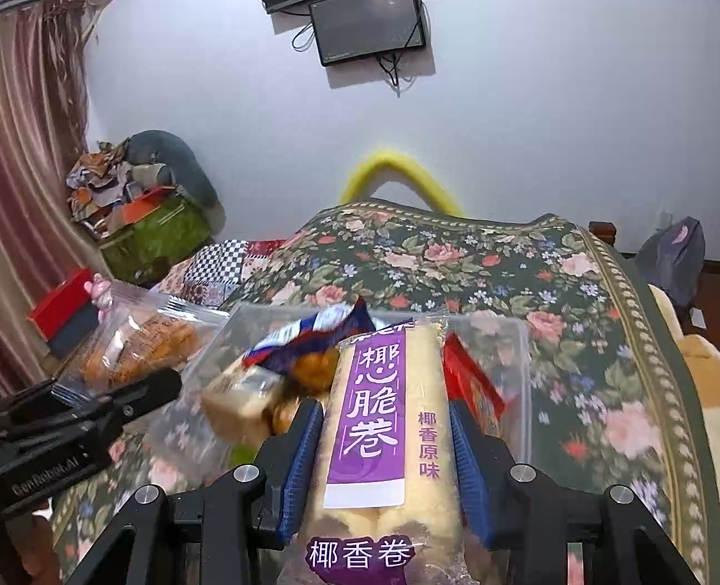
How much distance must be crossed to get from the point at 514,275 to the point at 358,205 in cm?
33.6

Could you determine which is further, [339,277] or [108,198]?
[108,198]

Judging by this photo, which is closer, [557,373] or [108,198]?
[557,373]

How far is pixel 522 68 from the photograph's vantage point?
948 mm

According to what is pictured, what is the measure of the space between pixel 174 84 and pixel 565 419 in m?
1.902

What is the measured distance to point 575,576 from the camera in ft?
0.408

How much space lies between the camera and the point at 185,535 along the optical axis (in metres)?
0.060

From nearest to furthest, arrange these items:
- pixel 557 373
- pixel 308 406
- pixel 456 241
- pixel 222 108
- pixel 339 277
pixel 308 406
pixel 557 373
pixel 339 277
pixel 456 241
pixel 222 108

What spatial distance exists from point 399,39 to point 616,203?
3.541 feet

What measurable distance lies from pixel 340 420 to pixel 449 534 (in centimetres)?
4.8

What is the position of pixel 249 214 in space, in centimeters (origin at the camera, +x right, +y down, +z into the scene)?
(-55.6, -39.8, 163.2)

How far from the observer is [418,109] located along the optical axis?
1.164 meters

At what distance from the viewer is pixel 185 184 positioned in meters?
1.454

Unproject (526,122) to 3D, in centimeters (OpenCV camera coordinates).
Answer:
(61.0, -66.0, 106.8)

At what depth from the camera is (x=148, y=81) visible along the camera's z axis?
50.36 inches

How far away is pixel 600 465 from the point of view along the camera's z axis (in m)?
0.184

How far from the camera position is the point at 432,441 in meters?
0.091
